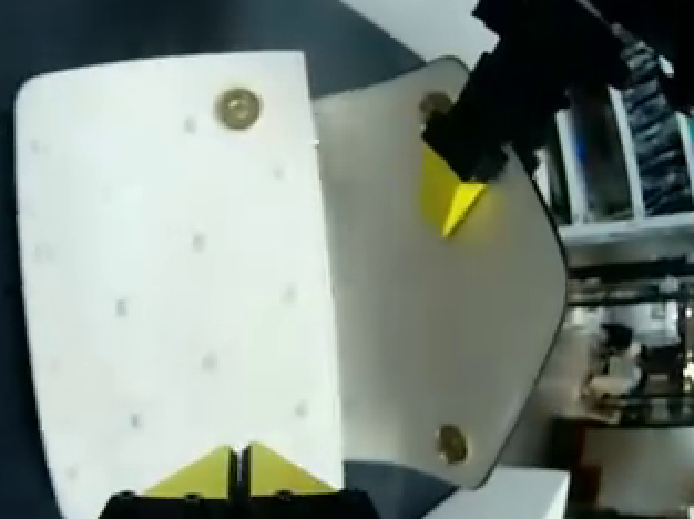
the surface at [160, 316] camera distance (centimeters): 17
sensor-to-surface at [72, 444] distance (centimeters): 16
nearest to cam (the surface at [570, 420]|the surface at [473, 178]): surface at [473, 178]
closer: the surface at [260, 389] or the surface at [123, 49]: surface at [260, 389]
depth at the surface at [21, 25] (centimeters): 19
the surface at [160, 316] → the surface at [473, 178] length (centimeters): 13
